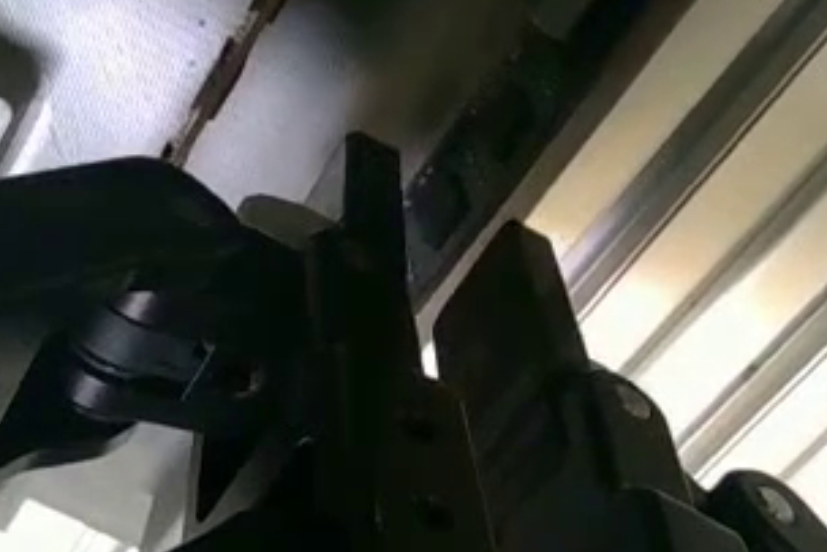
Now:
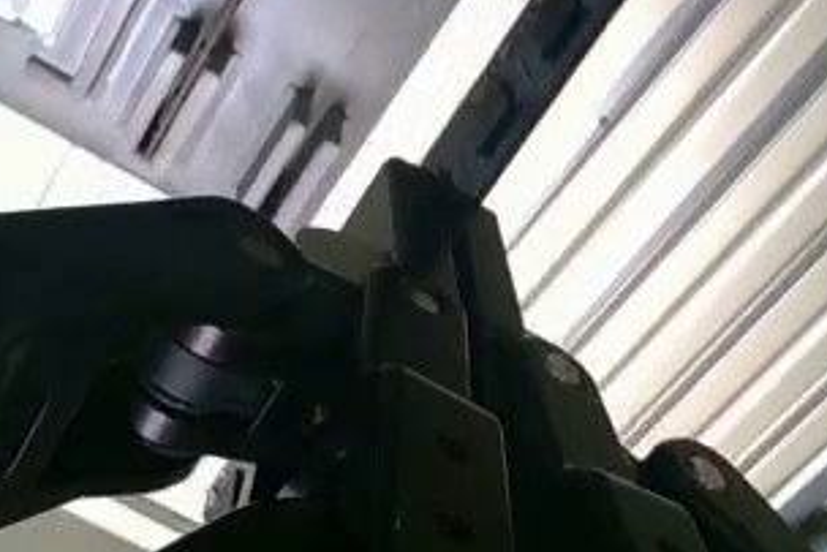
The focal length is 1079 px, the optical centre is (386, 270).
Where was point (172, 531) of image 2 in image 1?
out of view
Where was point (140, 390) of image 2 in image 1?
on the gripper
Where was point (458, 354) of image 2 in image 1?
on the gripper
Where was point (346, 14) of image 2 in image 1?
hidden
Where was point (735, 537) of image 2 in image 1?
on the gripper
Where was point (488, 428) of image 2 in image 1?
on the gripper
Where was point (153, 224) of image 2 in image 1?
on the gripper
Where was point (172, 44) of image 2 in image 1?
hidden
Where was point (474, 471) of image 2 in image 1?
on the gripper
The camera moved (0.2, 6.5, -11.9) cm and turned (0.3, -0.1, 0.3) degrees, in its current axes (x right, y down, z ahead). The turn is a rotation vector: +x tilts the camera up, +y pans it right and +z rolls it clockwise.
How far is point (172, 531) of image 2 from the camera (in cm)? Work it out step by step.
Match in image 1: out of view, so can't triangulate
Depth ≈ 37.8 cm
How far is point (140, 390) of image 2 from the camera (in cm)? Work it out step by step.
Match in image 1: it moves with the camera, so can't triangulate
Depth ≈ 10.3 cm
